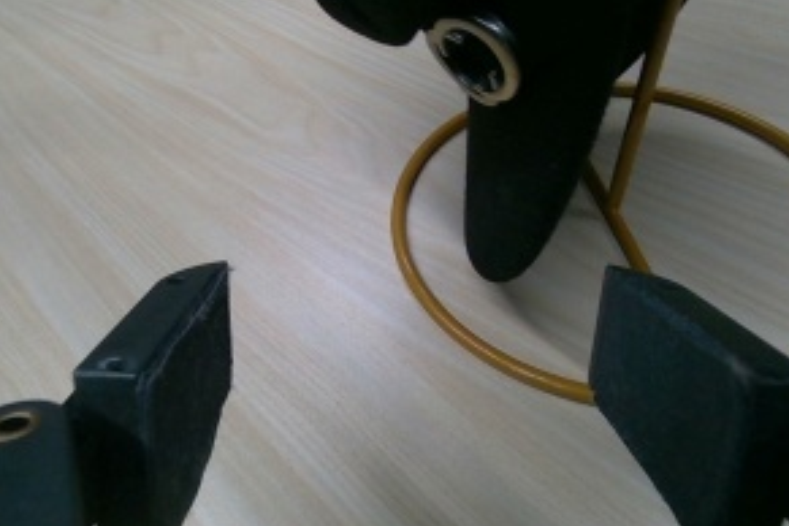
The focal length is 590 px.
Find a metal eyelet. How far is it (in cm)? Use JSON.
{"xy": [473, 61], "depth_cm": 10.9}
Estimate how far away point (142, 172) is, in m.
0.27
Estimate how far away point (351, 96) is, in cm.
28.7
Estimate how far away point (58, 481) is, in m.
0.06
